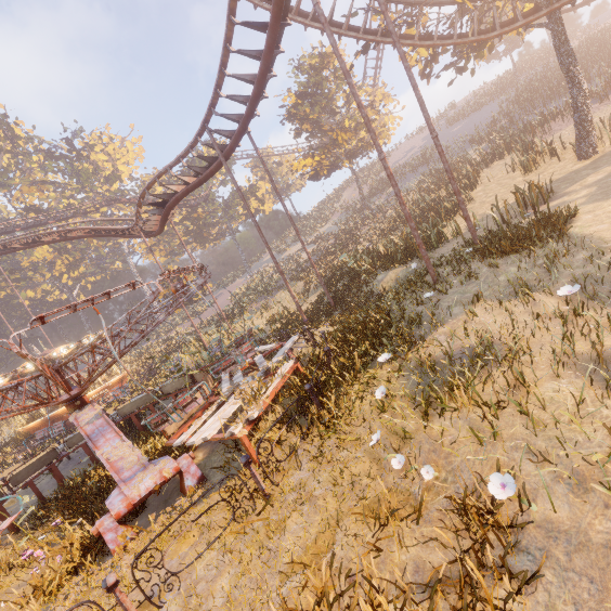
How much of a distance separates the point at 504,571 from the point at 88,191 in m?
66.4

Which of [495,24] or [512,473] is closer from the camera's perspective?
[512,473]

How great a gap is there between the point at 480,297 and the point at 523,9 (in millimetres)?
21260

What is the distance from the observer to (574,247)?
23.9ft

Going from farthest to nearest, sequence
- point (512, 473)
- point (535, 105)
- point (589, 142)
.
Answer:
point (535, 105)
point (589, 142)
point (512, 473)

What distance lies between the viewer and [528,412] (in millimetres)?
3599

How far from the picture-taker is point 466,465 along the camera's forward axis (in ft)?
12.9

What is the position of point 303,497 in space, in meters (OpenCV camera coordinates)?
(-0.01, 2.63, 4.63)

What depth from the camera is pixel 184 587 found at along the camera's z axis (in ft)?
14.0

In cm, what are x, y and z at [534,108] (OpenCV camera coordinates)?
(2110, -1799, 3176)

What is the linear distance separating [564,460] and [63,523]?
33.4 feet

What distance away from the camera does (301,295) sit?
27.7m

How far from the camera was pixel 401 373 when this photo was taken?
19.7ft

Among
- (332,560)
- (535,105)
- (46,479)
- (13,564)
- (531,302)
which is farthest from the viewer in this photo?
(535,105)

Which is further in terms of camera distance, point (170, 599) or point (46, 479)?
point (46, 479)

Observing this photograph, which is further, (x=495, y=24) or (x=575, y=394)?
(x=495, y=24)

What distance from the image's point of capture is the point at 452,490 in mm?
3854

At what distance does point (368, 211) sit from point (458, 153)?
10828 millimetres

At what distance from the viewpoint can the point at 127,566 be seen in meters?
5.24

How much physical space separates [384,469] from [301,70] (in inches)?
1480

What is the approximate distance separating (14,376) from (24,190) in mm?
42776

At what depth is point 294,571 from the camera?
11.7ft

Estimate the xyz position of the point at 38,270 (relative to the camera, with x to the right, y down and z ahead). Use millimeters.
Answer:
(-40203, -5173, 54252)
